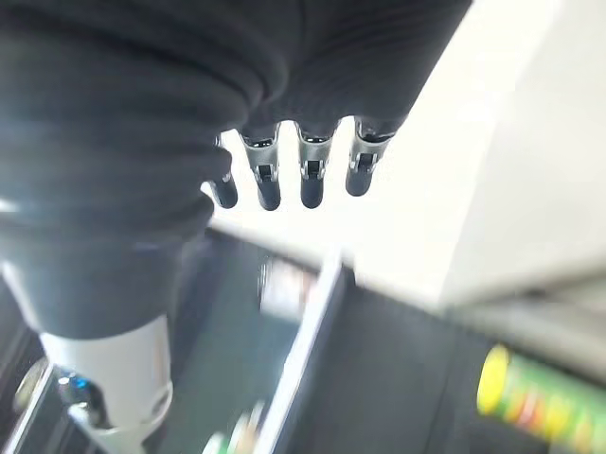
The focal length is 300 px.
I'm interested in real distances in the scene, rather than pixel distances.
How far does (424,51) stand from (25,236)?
0.083m

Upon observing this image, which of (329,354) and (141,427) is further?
(329,354)

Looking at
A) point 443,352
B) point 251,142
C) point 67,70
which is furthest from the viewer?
point 443,352

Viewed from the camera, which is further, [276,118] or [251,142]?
[251,142]

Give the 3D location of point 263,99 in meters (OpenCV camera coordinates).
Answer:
(-0.006, -0.034, 0.071)

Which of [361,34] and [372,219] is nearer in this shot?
[361,34]

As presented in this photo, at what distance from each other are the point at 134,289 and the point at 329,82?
63mm

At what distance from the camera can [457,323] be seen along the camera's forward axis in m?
0.619

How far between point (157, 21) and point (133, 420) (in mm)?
83

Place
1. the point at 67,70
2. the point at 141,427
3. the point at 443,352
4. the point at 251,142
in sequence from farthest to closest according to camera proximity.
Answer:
the point at 443,352, the point at 251,142, the point at 141,427, the point at 67,70

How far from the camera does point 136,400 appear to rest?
7.2cm

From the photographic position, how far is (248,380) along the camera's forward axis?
2.242 ft

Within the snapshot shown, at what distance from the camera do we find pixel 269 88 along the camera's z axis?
6.6 cm

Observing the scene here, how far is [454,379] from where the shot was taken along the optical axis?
1.986 feet

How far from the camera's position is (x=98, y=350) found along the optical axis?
6.2 centimetres

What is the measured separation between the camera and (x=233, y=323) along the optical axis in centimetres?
70.6

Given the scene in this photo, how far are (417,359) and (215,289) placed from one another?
0.476 metres

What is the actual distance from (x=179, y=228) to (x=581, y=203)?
0.444 metres

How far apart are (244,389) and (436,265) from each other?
525 millimetres

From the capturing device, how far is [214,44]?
0.048 m

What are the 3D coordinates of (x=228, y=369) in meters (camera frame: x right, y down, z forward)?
(-0.138, 0.296, 0.694)

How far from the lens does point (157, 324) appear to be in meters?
0.070

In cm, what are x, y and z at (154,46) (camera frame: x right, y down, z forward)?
(-2.0, -2.9, 4.4)
